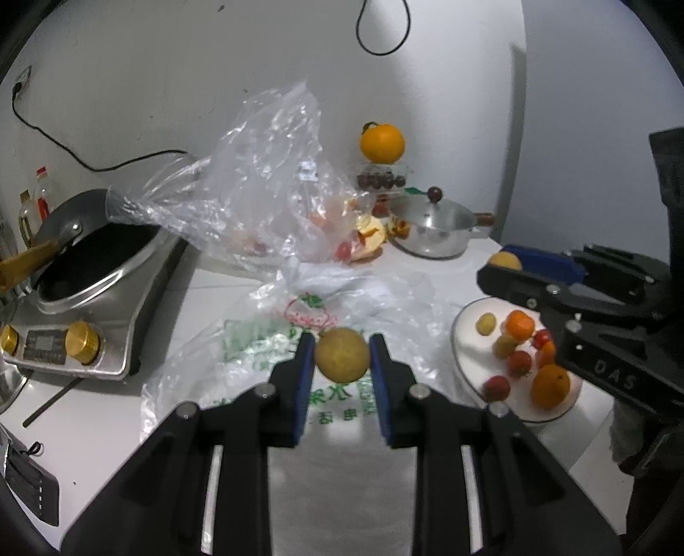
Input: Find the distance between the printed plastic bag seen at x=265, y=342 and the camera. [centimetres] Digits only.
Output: 26.7
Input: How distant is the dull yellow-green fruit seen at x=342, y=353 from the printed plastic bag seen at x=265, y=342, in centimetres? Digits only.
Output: 18.4
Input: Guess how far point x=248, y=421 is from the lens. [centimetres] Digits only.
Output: 6.1
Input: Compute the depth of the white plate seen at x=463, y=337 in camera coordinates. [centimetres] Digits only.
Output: 25.8
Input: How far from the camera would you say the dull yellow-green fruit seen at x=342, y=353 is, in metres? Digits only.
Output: 0.106
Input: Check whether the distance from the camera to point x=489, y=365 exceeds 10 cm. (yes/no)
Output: yes
